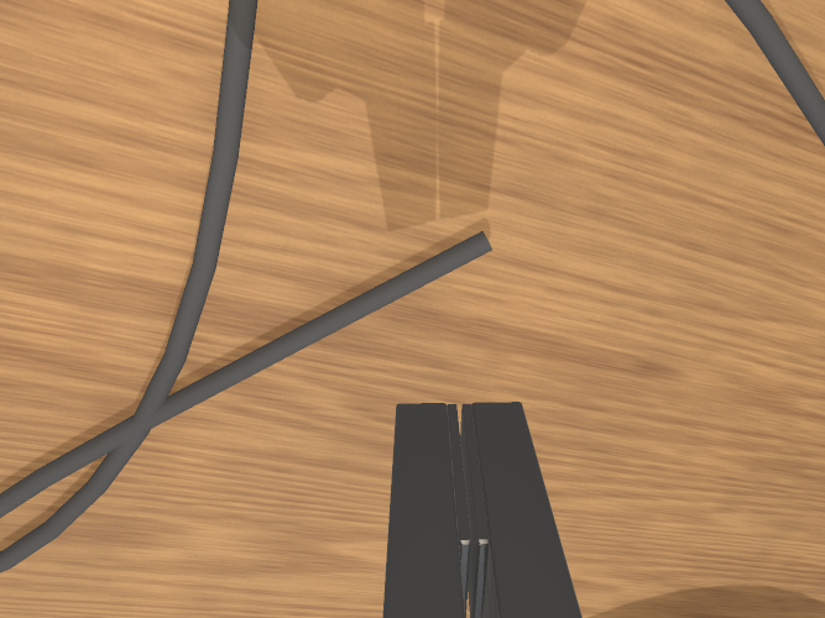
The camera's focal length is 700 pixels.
fingers to the surface at (1, 213) forward along the approach axis: 4 cm
lateral move to align with the surface at (1, 213): left by 9 cm
